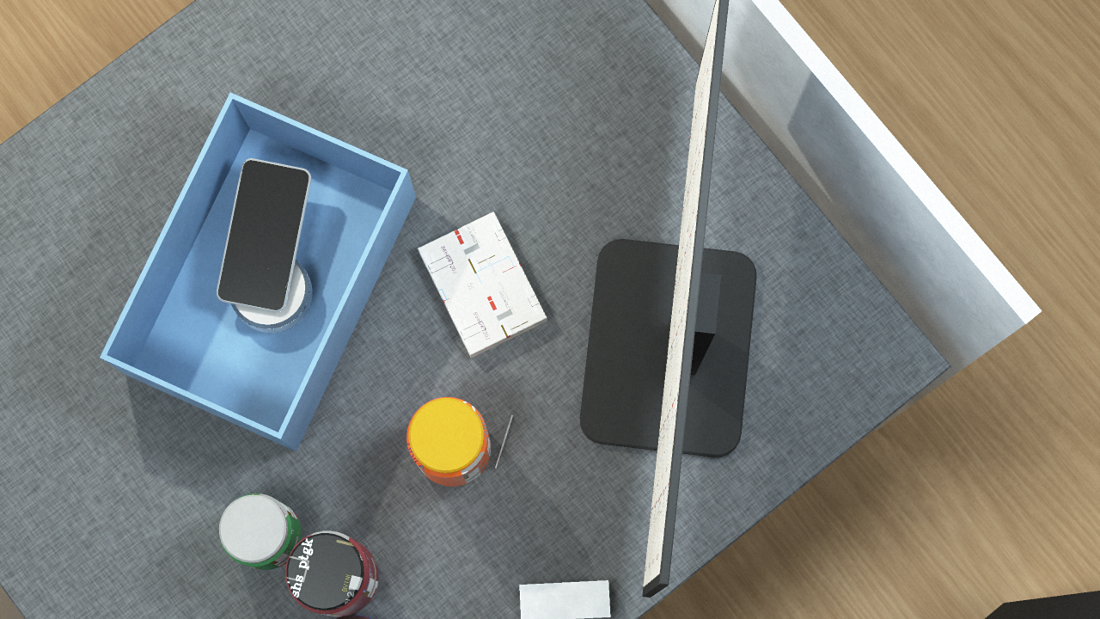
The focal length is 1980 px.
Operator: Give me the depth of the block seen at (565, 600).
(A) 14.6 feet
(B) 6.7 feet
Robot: (B) 6.7 feet
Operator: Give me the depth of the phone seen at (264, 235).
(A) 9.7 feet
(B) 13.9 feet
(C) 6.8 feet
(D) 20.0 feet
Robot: (C) 6.8 feet
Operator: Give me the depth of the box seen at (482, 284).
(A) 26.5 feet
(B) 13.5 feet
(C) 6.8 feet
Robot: (C) 6.8 feet
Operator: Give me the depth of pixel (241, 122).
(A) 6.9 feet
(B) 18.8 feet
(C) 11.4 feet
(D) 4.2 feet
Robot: (A) 6.9 feet
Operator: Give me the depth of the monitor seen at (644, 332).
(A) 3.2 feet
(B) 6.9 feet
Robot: (B) 6.9 feet
